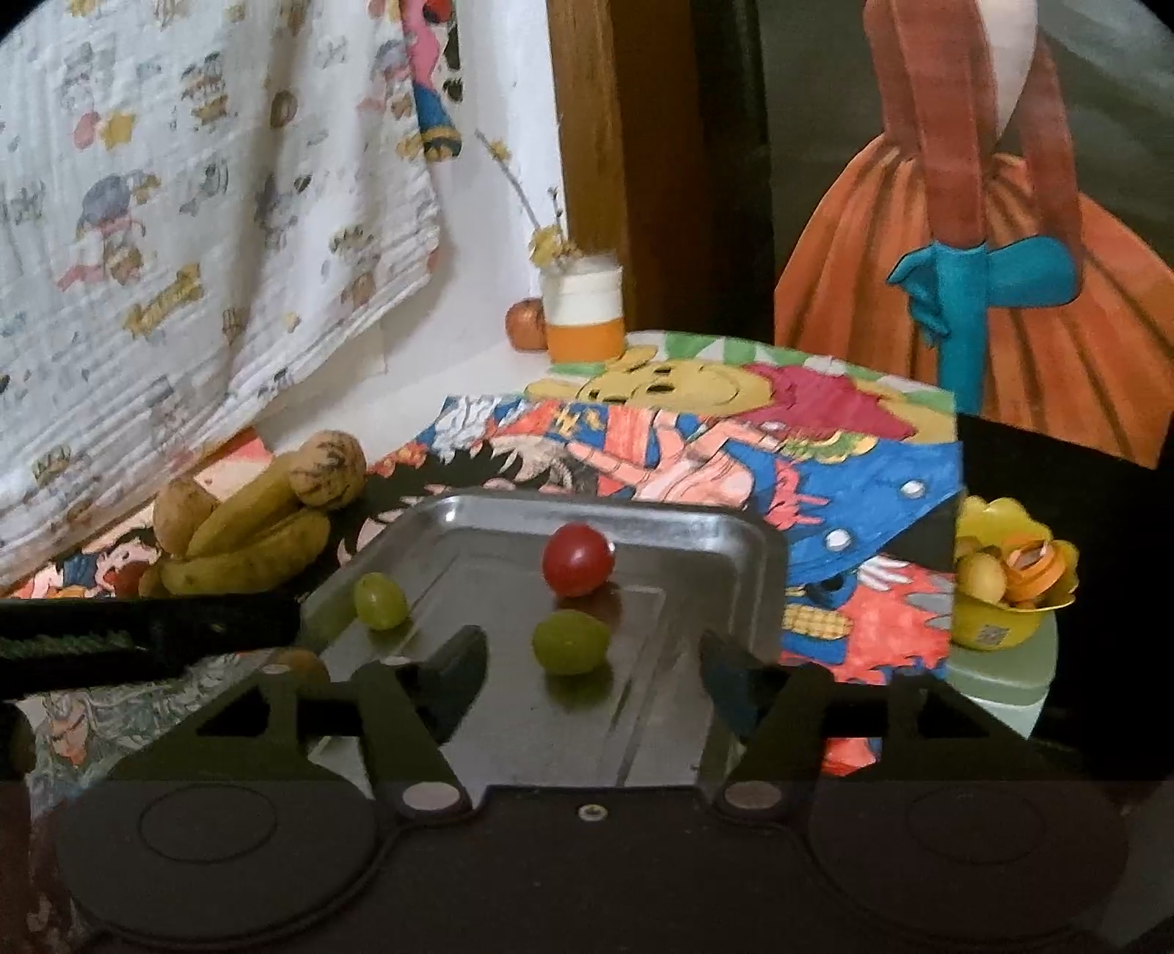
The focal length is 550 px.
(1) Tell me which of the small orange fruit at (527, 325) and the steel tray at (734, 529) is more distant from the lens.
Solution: The small orange fruit
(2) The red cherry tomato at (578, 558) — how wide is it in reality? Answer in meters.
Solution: Around 0.032 meters
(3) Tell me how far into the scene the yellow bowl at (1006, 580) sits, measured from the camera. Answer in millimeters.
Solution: Around 441 millimeters
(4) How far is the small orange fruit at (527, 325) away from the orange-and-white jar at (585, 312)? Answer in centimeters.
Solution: Around 9.7 centimeters
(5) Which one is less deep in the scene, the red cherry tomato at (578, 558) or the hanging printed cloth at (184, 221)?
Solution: The red cherry tomato
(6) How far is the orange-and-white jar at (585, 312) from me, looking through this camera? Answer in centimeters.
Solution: Around 49.5 centimeters
